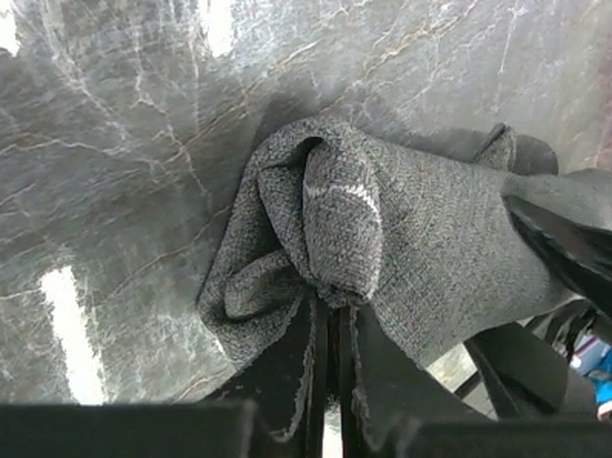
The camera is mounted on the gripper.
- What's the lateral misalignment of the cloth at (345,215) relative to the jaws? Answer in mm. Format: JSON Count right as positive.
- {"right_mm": 2}
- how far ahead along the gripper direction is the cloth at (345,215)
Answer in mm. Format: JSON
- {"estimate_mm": 7}
